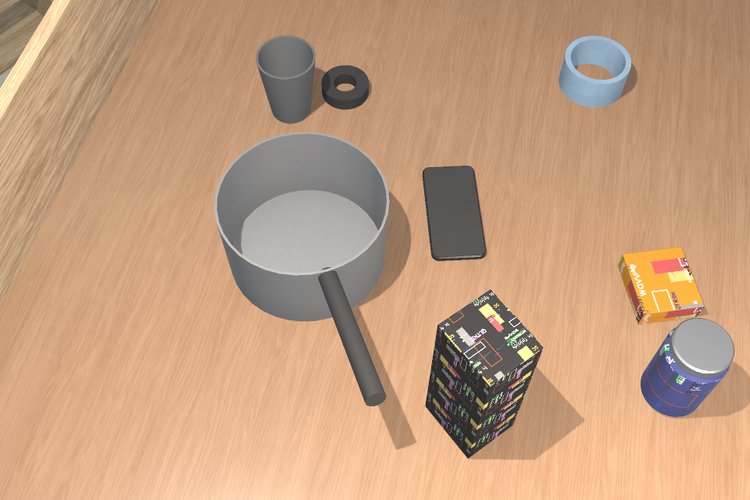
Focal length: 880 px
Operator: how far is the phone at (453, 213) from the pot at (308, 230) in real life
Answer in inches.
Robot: 7.4
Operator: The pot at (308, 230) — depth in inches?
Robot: 43.9
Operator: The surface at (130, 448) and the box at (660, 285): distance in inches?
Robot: 25.2
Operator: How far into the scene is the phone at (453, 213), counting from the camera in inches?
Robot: 44.3
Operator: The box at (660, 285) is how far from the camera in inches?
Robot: 41.3
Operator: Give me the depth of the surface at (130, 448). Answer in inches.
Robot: 38.0
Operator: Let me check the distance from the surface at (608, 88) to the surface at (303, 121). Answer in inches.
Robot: 16.6
